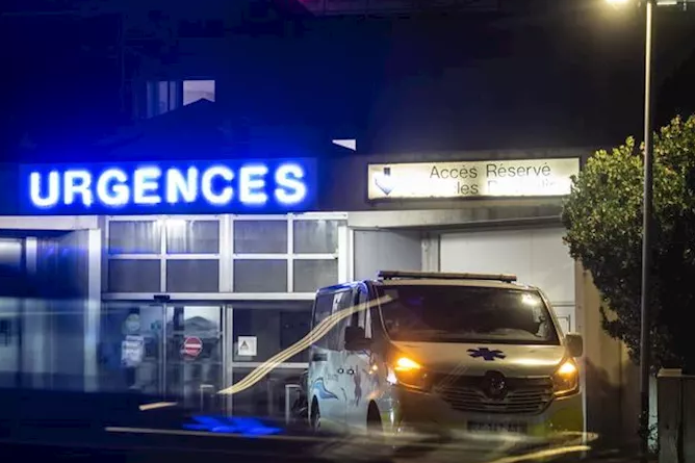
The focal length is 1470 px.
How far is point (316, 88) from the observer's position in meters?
28.9

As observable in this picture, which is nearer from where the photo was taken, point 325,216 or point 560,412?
point 560,412

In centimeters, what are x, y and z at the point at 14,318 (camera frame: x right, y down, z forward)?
(-678, 178, 2976)

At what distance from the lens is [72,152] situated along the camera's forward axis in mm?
25372

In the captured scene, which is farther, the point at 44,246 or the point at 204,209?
the point at 44,246

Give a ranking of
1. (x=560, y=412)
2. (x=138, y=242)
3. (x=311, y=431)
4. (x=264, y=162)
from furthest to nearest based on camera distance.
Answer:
(x=138, y=242), (x=264, y=162), (x=311, y=431), (x=560, y=412)

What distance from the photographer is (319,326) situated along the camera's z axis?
19503mm

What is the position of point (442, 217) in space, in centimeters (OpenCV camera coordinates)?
(170, -24, 2638)

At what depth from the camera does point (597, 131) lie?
86.2 feet

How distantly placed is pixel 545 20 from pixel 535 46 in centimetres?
76

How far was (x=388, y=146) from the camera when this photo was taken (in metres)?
27.4

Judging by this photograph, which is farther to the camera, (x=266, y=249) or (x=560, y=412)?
(x=266, y=249)

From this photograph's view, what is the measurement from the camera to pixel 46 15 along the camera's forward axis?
105ft

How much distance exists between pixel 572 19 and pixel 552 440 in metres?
13.8

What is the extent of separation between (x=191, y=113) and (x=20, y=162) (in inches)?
147

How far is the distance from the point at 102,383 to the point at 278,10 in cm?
937

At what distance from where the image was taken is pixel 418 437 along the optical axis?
15364 millimetres

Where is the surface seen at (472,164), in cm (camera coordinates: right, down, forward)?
(196, -104, 2313)

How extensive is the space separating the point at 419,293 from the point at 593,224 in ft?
17.4

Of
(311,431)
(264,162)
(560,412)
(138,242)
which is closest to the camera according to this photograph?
(560,412)

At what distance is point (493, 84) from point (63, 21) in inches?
401

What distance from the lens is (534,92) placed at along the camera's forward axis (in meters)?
27.1

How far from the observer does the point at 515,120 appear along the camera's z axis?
26968 millimetres
